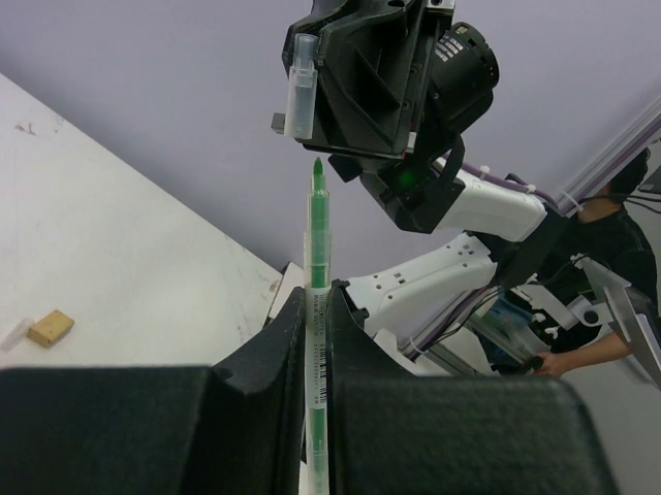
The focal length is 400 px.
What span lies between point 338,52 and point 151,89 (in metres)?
0.651

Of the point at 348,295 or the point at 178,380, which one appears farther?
the point at 348,295

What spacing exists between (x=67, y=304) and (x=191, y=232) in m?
0.264

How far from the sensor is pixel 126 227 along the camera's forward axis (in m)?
0.560

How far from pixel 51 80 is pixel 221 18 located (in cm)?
31.8

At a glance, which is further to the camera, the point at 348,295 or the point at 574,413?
the point at 348,295

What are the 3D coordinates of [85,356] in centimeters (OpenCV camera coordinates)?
(-24.0, 10.1, 38.0)

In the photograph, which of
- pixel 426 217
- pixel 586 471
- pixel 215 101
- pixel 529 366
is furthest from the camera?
pixel 529 366

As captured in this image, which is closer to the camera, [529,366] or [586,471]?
[586,471]

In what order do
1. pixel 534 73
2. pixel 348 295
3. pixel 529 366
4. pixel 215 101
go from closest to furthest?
1. pixel 348 295
2. pixel 534 73
3. pixel 215 101
4. pixel 529 366

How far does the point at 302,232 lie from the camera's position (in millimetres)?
761

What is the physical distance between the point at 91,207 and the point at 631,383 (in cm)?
200.1

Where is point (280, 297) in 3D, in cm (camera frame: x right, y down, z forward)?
(-9.4, 7.9, 67.5)

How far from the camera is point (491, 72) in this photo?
0.926ft

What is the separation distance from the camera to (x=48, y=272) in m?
0.421

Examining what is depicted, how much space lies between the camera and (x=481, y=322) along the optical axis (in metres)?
1.298

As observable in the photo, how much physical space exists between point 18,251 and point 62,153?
23.6cm

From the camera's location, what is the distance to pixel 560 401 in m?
0.035

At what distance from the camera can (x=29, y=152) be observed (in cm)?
54.3

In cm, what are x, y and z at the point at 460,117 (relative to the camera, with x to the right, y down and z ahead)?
(9.3, -10.1, 30.2)

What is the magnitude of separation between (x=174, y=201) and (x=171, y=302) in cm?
24.9

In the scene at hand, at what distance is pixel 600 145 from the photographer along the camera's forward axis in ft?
2.146

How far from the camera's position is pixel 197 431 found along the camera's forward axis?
0.112 ft
